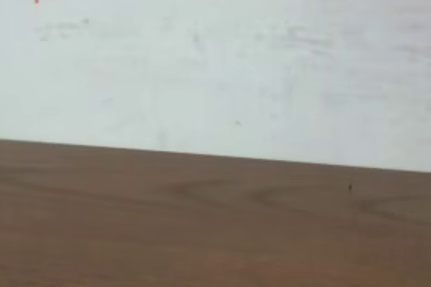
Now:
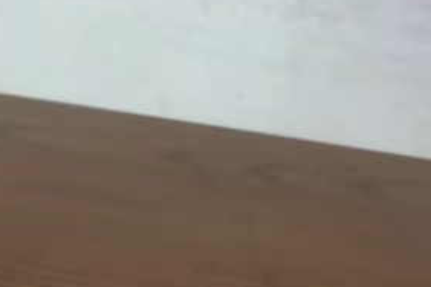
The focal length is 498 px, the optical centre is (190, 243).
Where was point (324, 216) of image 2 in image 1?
[329, 236]
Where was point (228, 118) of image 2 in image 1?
[229, 147]
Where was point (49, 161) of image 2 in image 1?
[58, 201]
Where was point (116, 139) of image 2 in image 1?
[122, 175]
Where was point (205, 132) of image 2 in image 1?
[208, 162]
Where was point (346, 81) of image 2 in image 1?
[341, 103]
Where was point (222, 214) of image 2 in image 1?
[228, 242]
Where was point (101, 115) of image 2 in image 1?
[106, 153]
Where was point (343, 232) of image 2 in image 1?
[349, 252]
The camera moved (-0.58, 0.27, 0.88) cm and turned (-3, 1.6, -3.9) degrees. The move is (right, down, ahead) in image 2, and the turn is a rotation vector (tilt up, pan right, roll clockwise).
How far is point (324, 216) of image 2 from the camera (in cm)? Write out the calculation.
In image 1: (329, 236)
Lens distortion: small
Without the rotation = (329, 236) rotated by (3, -1.6, 3.9) degrees = (315, 219)
Disparity in x = 315 − 324 = -9 px, too small to triangulate
Depth by eye ≈ 46.2 cm
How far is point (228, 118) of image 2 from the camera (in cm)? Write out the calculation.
In image 1: (229, 147)
Lens distortion: small
Without the rotation = (229, 147) rotated by (3, -1.6, 3.9) degrees = (223, 122)
Disparity in x = 223 − 228 = -5 px, too small to triangulate
Depth by eye ≈ 58.4 cm
